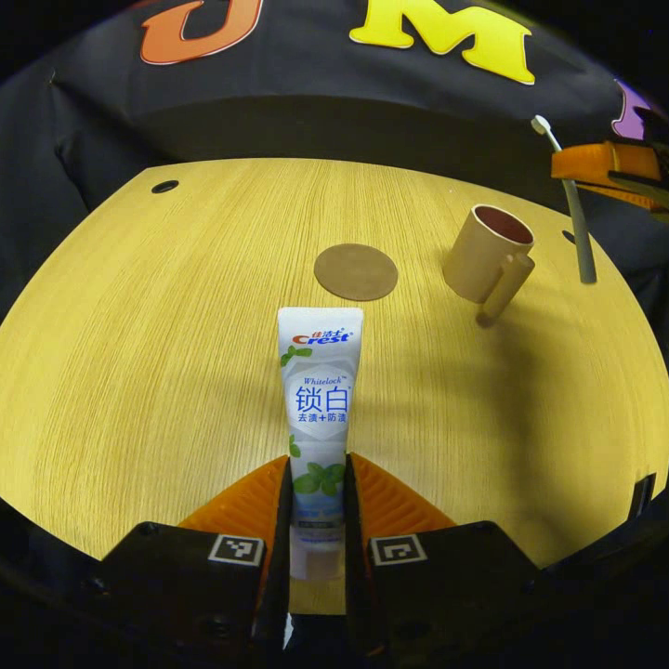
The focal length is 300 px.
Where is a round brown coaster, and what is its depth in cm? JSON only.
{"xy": [352, 266], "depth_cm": 31.6}
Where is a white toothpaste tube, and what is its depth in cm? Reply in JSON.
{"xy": [320, 333], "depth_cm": 12.4}
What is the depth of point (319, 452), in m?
0.12
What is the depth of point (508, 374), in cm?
25.5
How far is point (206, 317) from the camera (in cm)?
25.9
